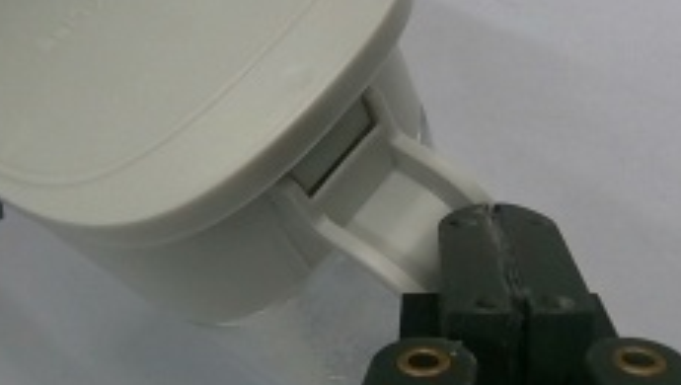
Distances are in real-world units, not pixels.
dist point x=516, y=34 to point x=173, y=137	17.2cm
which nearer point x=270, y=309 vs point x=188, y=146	Point x=188, y=146
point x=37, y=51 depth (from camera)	11.6cm
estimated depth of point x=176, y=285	11.8cm
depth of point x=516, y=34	23.5cm
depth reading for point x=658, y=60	20.9cm
